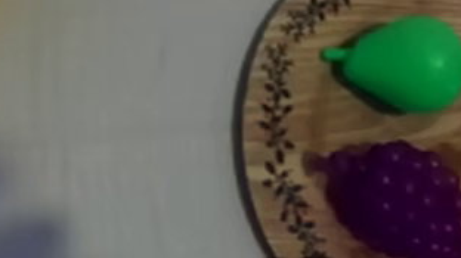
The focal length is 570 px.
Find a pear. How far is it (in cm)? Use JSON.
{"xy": [404, 64], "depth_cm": 37.6}
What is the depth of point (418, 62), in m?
0.373
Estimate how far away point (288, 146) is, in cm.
39.0
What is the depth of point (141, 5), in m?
0.380
